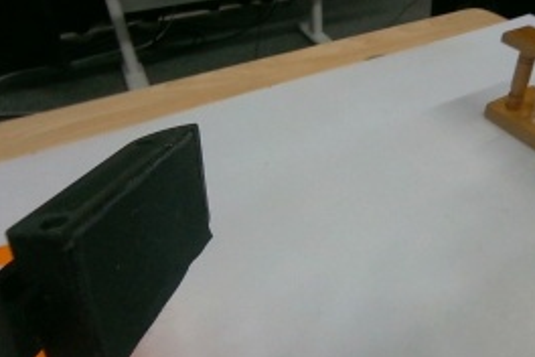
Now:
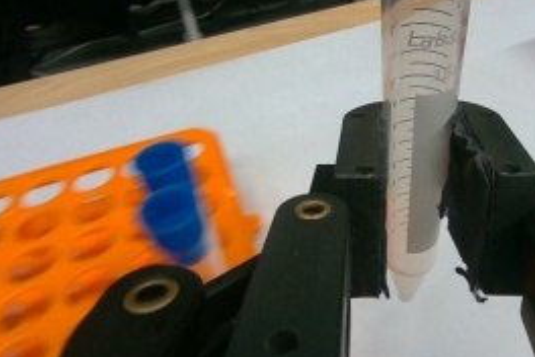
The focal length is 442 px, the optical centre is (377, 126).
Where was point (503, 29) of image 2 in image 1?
[426, 88]
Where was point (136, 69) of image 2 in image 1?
[31, 134]
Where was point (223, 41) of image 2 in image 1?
[135, 99]
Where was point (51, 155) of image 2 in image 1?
out of view
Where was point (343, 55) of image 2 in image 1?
[258, 119]
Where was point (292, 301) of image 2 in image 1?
on the gripper
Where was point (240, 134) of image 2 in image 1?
hidden
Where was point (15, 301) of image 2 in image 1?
out of view
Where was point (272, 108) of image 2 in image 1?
hidden
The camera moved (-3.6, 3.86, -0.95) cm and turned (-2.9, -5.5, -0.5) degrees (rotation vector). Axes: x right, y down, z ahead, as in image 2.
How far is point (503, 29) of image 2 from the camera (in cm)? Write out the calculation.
Match in image 1: (426, 88)
Lens distortion: small
Corrected for the turn = (426, 88) rotated by (2.9, 5.5, 0.5) degrees = (470, 65)
Disparity in y = 65 - 29 = 36 px
Pixels from centre = 65 - 126 = -61 px
Depth = (focal length × move down - pixels from centre × move ahead) / disparity = (442 × 3.86 - (-61) × (-0.95)) / 36 = (1706.12 - 57.95) / 36 = 1648.17 / 36 = 45.8 cm
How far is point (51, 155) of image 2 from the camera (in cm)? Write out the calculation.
Match in image 1: out of view, so can't triangulate
Estimated depth ≈ 30.6 cm
